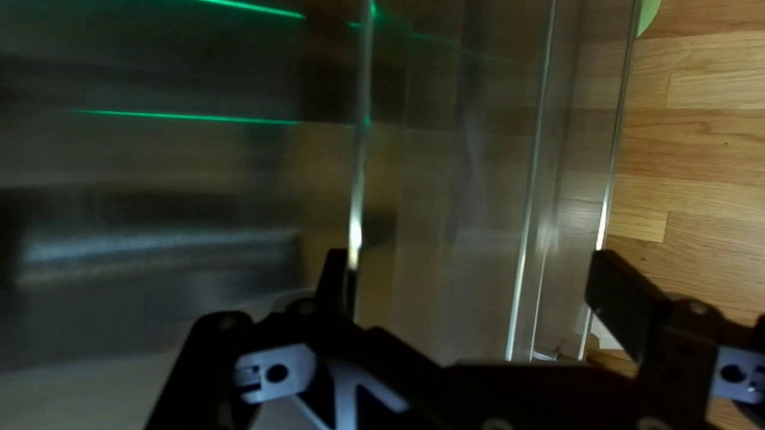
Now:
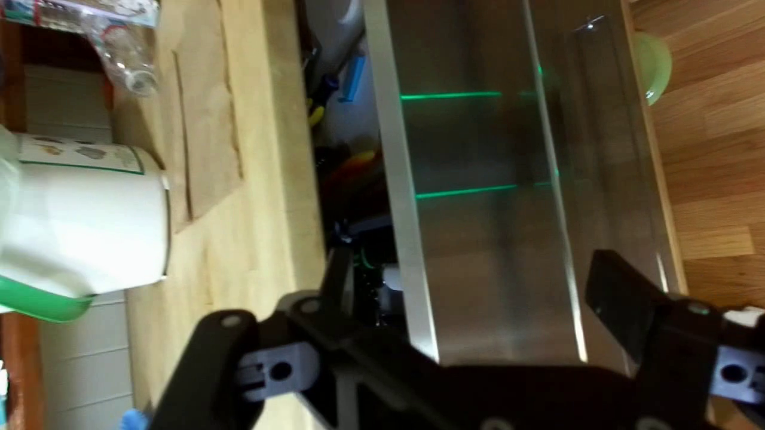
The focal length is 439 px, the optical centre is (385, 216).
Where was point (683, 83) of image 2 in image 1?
[660, 32]
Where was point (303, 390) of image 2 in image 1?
on the gripper
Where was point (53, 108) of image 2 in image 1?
out of view
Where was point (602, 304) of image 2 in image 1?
on the gripper
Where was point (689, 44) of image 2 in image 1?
out of view
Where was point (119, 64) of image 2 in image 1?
out of view
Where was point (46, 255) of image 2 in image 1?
out of view
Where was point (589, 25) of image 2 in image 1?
out of view
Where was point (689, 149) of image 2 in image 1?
[642, 114]
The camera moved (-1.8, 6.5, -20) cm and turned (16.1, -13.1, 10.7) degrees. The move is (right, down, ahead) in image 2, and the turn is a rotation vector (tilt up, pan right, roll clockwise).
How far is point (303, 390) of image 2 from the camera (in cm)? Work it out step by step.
Match in image 1: it moves with the camera, so can't triangulate
Depth ≈ 11.5 cm
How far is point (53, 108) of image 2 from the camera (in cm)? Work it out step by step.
Match in image 1: out of view, so can't triangulate
Depth ≈ 90.2 cm
